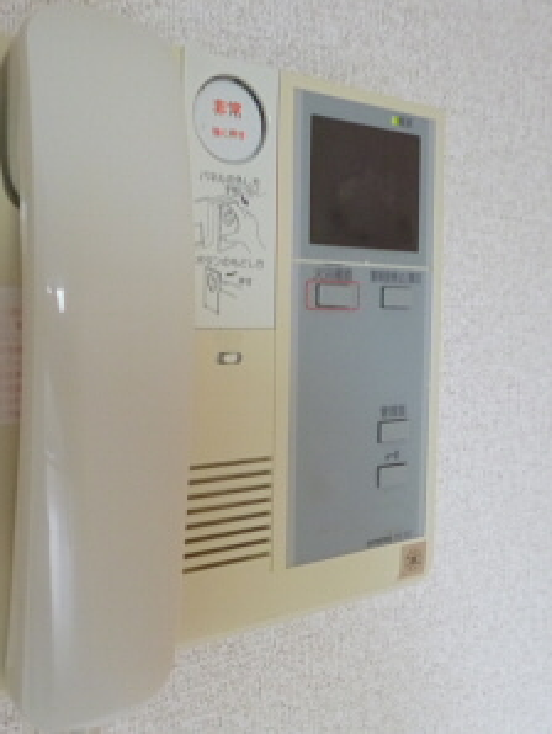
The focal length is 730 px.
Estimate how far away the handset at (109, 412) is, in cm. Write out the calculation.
Opposite edges: (100, 14), (96, 725)
Physical size: about 22.8 cm
Size in the image = sqrt((100 - 96)^2 + (725 - 14)^2) = 711 px
Distance from the camera = focal length * physical size / size in the image = 730 * 22.8 / 711 = 23.4 cm
